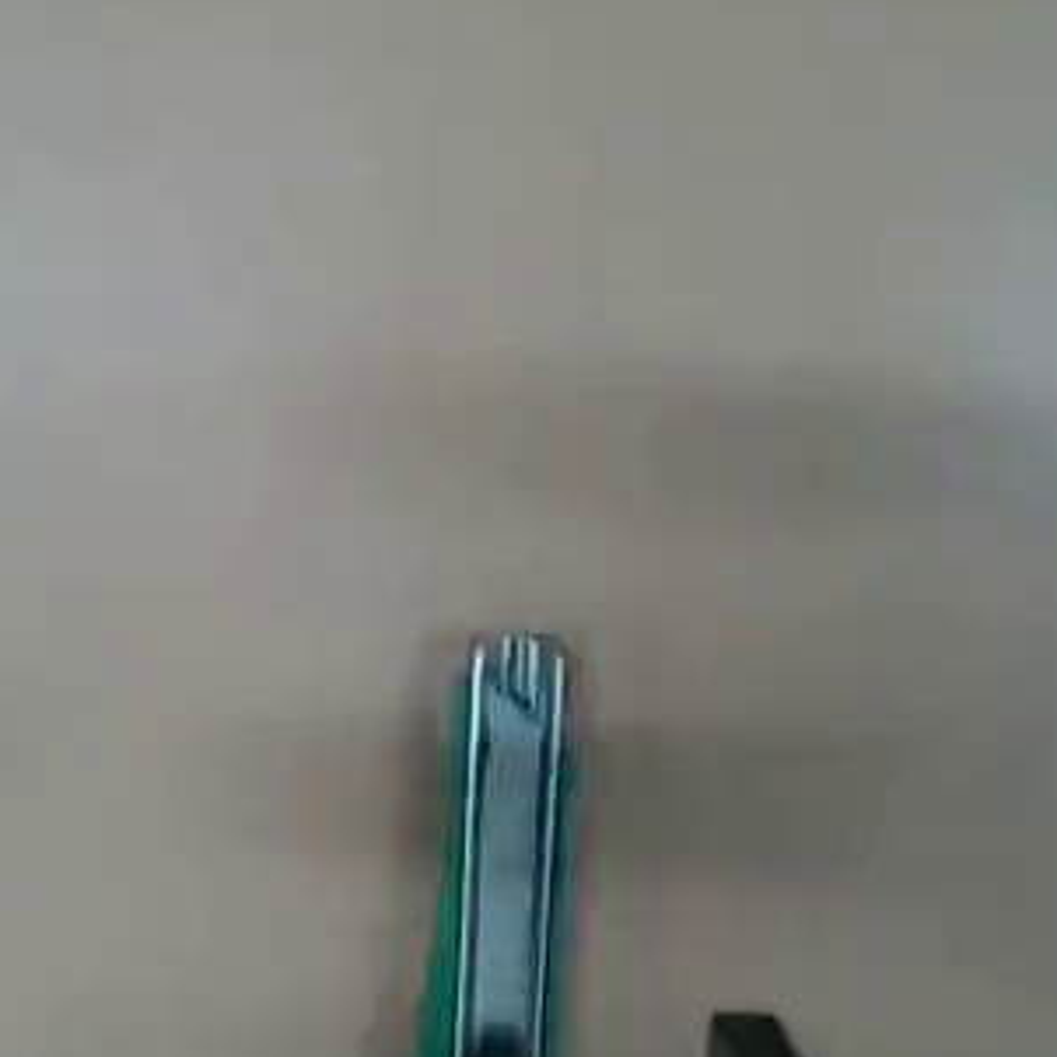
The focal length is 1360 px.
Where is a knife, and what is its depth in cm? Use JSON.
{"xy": [484, 960], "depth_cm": 32.4}
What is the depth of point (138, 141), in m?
0.308
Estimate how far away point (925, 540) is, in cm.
31.9
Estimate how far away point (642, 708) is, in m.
0.327
